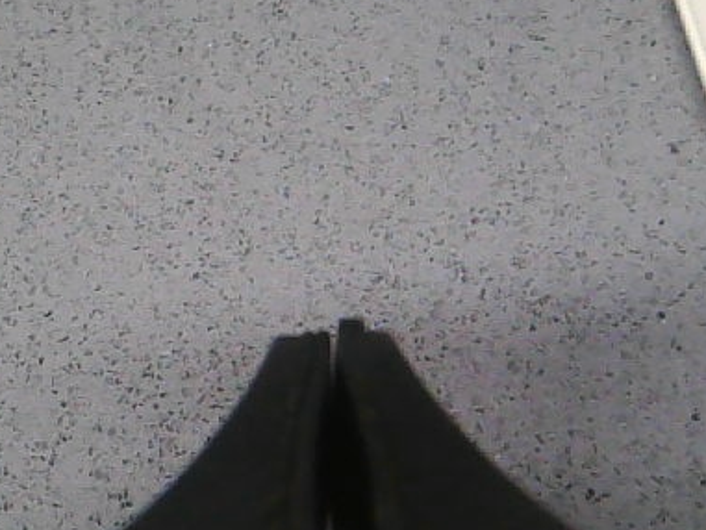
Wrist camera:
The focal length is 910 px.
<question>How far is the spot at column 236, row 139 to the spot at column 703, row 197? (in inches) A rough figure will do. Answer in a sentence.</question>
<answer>In the real scene, the spot at column 236, row 139 and the spot at column 703, row 197 are separated by 7 in, point to point.</answer>
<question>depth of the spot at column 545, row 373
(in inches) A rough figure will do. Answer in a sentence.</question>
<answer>By my estimate, the spot at column 545, row 373 is 12 in from the camera.</answer>
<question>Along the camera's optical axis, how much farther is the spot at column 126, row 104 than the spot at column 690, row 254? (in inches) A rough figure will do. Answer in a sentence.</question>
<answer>The range offset of the spot at column 126, row 104 beyond the spot at column 690, row 254 is 2 in.</answer>
